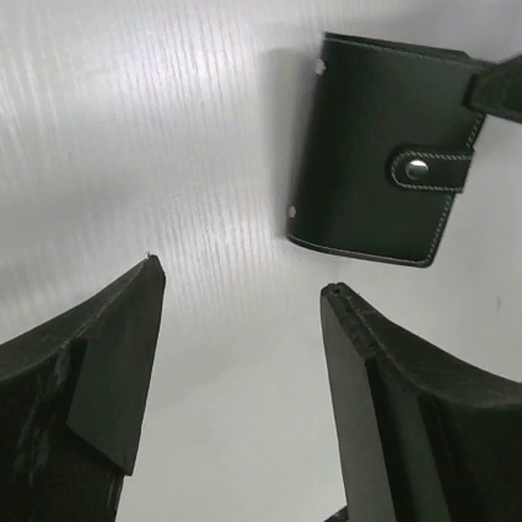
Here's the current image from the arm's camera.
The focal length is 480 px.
What is the depth value of the card holder? [inches] No need to be exact. Answer in JSON.
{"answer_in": 9}
gripper aperture needed for the card holder? [inches] No need to be exact. Answer in JSON.
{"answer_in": 3}
